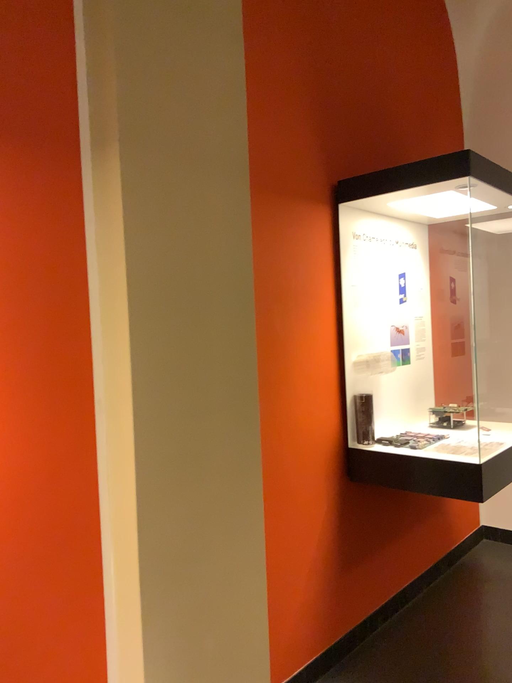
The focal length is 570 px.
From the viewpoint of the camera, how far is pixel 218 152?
183 cm

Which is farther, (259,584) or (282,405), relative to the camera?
(282,405)

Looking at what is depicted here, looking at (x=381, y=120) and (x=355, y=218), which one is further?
(x=381, y=120)

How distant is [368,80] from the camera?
2.77 meters

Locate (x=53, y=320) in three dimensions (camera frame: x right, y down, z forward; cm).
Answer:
(-53, -4, 151)

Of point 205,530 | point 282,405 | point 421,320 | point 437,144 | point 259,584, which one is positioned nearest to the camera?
point 205,530

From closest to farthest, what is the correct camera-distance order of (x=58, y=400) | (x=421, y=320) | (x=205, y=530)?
(x=58, y=400) → (x=205, y=530) → (x=421, y=320)

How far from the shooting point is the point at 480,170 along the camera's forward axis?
219 cm

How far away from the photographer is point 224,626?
5.89ft

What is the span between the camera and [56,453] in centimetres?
151

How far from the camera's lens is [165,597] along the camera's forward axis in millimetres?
1626

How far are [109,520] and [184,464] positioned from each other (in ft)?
0.85

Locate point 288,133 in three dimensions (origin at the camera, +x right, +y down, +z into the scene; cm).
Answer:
(13, -81, 229)

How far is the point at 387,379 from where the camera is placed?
2.80 meters

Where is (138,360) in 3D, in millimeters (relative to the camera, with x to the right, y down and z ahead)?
(-319, 72, 1564)

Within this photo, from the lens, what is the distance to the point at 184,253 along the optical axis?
5.60 feet

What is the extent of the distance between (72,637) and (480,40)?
12.8 feet

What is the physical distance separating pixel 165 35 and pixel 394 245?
160 cm

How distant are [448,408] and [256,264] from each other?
1407 mm

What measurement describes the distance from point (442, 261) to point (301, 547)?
171cm

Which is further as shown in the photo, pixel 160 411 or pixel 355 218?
pixel 355 218

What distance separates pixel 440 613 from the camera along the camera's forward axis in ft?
9.10

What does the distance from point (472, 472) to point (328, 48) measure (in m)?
1.89
